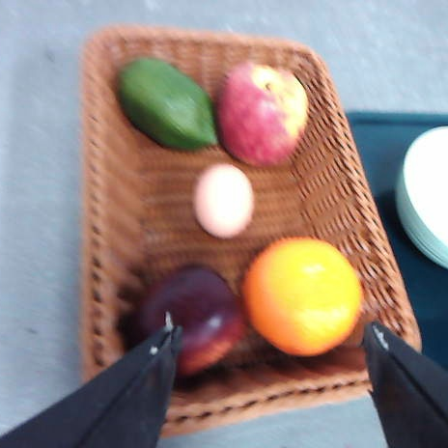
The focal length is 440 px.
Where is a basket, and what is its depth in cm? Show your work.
Position in the image: (142, 232)
Edges: (83, 230), (383, 232)
Span in pixels = sqrt((383 - 83)^2 + (232 - 230)^2) = 300 px
Physical span ≈ 19.7 cm
Depth = focal length * physical span / span in pixels = 440 * 19.7 / 300 = 28.9 cm
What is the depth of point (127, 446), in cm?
9.1
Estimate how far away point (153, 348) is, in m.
0.108
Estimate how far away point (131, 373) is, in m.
0.096
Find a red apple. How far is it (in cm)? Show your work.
Position in the image: (262, 106)
Edges: (250, 163), (271, 68)
Span in pixels = sqrt((271 - 250)^2 + (163 - 68)^2) = 97 px
Physical span ≈ 7.5 cm
Depth = focal length * physical span / span in pixels = 440 * 7.5 / 97 = 34.0 cm
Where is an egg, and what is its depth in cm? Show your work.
Position in the image: (223, 203)
Edges: (223, 164), (223, 238)
Span in pixels = 238 - 164 = 74 px
Physical span ≈ 5.5 cm
Depth = focal length * physical span / span in pixels = 440 * 5.5 / 74 = 32.7 cm
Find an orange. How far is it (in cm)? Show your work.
Position in the image: (300, 287)
Edges: (260, 253), (345, 338)
Span in pixels = sqrt((345 - 260)^2 + (338 - 253)^2) = 120 px
Physical span ≈ 7.6 cm
Depth = focal length * physical span / span in pixels = 440 * 7.6 / 120 = 27.9 cm
